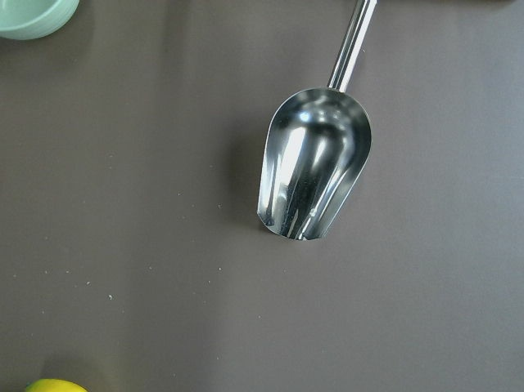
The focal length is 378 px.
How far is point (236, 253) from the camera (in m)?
0.381
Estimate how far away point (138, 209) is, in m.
0.389
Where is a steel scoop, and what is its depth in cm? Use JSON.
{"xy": [315, 174], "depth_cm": 37.0}
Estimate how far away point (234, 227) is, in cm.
38.4
